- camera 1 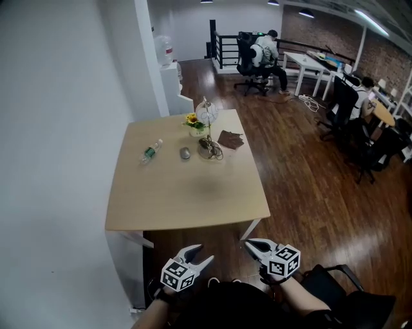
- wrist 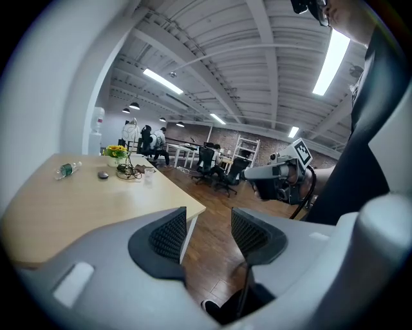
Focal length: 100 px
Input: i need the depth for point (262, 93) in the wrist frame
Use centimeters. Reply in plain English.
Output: It's about 222 cm away.
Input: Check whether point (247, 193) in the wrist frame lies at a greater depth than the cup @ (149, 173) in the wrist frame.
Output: yes
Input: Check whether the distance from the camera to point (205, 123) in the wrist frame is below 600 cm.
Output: yes
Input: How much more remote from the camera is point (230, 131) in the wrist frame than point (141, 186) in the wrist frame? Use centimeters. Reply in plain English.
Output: 422 cm more distance.
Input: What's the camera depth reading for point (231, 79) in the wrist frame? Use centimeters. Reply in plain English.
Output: About 210 cm from the camera.
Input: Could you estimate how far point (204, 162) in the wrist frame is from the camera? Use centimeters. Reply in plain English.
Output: Looks like 250 cm.
